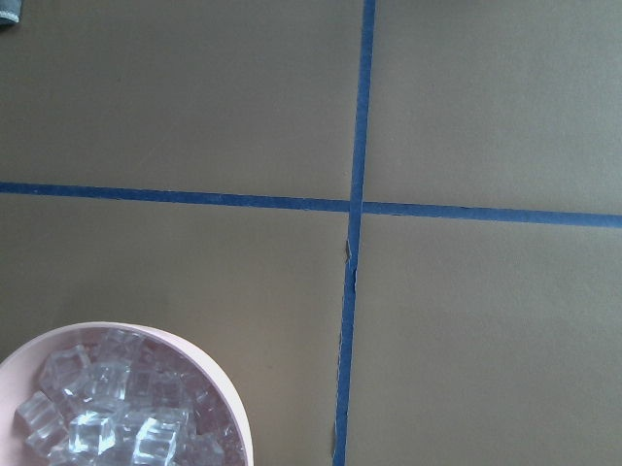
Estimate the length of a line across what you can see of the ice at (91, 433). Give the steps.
Physical span ≈ 3.2 cm
Opposite edges: (69, 432), (113, 434)
Span in the image = √((113 − 69)² + (434 − 432)²) = 44 px
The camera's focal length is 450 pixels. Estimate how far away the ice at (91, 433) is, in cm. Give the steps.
Depth = focal length × physical span / span in the image = 450 × 3.2 / 44 = 32.7 cm
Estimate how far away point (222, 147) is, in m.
0.395
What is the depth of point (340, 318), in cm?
37.8
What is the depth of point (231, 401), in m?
0.298
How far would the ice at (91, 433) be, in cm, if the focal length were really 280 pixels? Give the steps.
Depth = focal length × physical span / span in the image = 280 × 3.2 / 44 = 20.4 cm
